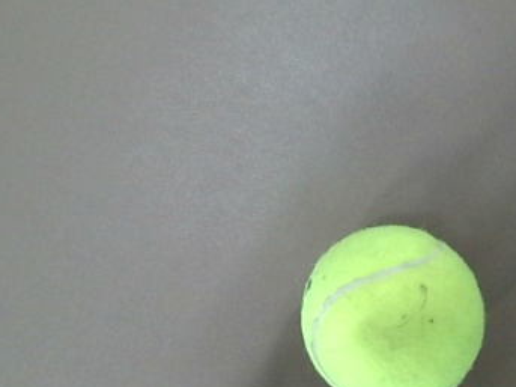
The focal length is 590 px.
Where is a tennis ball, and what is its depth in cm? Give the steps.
Position in the image: (391, 315)
Edge pixels: (301, 319), (483, 319)
Apparent size = 483 - 301 = 182 px
Real size: about 6.5 cm
Distance from the camera = focal length * real size / apparent size = 590 * 6.5 / 182 = 21.1 cm
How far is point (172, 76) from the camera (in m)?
0.240
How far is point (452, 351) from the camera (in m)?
0.201
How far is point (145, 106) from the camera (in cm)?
24.1
